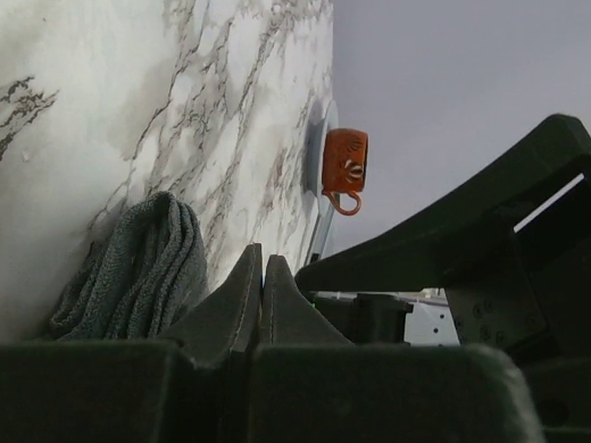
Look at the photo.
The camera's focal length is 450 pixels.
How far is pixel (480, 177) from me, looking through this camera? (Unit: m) 0.172 m
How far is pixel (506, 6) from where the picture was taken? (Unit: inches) 23.3 in
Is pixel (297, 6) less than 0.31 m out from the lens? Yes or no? No
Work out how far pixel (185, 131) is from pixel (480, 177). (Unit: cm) 13.2 cm
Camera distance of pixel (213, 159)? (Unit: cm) 24.7 cm
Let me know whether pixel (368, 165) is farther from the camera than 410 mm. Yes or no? Yes
